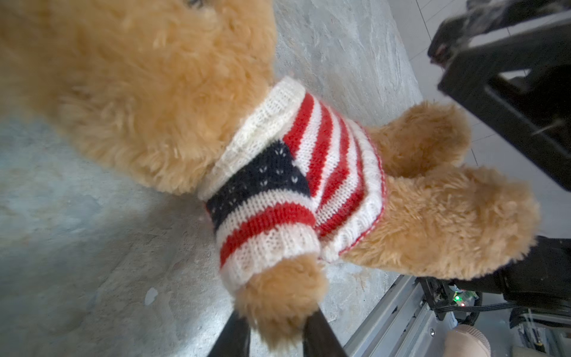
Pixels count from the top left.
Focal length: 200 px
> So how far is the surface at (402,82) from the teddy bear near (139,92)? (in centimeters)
Around 58.7 centimeters.
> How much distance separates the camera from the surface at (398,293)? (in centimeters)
Around 28.3 centimeters.
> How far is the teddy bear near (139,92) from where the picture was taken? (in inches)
Around 2.7 inches.
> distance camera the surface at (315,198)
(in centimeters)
Around 10.1 centimeters.
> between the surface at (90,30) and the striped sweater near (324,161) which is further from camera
The striped sweater near (324,161).
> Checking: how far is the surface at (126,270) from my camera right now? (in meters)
Around 0.125 meters.
